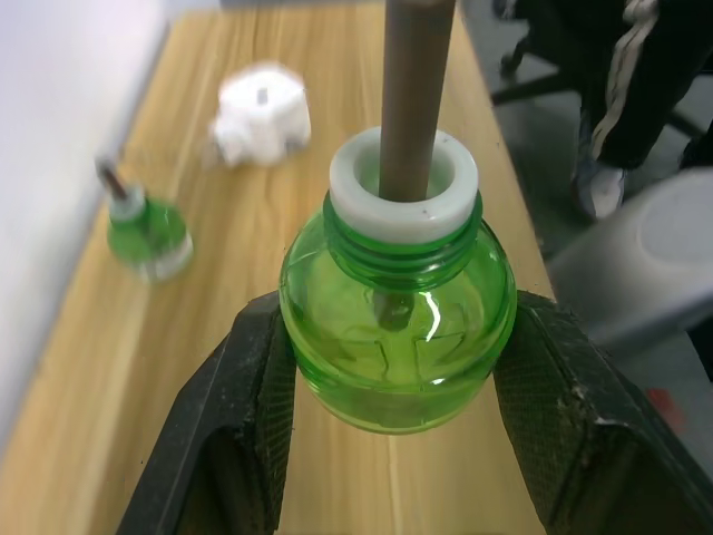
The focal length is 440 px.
What's the straight distance from the green bottle at (397, 322) over to the point at (296, 142)? Answer: 269 millimeters
What's the straight distance from the point at (631, 89) over to the point at (49, 299)? Answer: 880 millimeters
What's the straight distance from the point at (290, 304) over to the point at (214, 196)? Answer: 237 millimeters
